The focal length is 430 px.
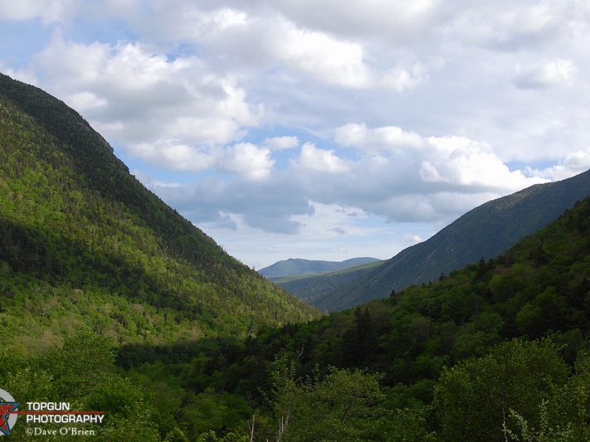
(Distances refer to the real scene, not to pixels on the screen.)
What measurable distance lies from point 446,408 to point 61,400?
40.0m

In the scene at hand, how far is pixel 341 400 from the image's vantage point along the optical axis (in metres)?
47.6

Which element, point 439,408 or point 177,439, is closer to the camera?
point 439,408

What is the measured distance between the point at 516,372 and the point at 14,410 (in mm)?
36838

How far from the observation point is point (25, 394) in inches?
1305

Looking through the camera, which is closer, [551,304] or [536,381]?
[536,381]

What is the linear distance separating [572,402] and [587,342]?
38526 millimetres

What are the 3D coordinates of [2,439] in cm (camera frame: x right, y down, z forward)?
(-1710, 1277, 2496)

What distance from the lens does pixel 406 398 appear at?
2649 inches

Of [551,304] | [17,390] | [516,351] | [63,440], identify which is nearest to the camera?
[63,440]

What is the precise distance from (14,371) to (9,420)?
41.3 metres

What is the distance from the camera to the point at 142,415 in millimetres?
28167

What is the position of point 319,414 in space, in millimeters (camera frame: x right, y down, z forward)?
(2585, 20078, 44592)

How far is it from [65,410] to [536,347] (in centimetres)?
4303

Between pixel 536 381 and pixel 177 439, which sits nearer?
pixel 536 381

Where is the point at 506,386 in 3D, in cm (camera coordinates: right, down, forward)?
(1616, 1260, 3290)

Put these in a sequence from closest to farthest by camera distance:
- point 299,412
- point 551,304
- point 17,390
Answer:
1. point 17,390
2. point 299,412
3. point 551,304

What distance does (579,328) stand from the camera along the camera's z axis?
71.7 m

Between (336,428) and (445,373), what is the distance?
1158 centimetres

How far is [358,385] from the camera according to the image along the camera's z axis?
4779 centimetres

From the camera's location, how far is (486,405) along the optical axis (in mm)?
33417

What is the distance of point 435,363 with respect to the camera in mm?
77356

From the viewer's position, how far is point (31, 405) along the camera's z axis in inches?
1349
